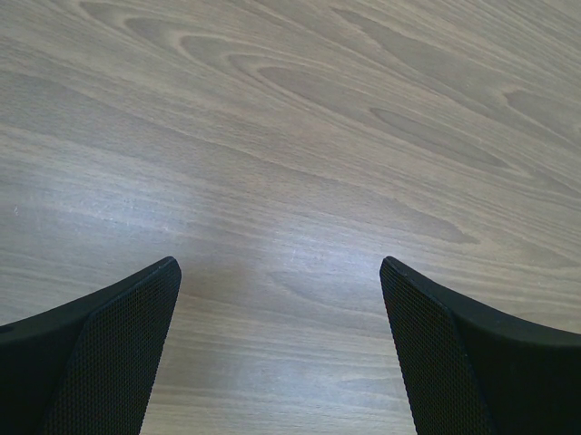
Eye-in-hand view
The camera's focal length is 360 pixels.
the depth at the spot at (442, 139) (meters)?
0.311 meters.
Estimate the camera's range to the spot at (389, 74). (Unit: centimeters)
30.0 centimeters.
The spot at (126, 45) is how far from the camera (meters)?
0.232 meters.
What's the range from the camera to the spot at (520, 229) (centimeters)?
33.2 centimeters.
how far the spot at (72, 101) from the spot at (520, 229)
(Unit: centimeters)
37.8 centimeters.
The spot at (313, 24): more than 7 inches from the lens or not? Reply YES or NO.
YES.
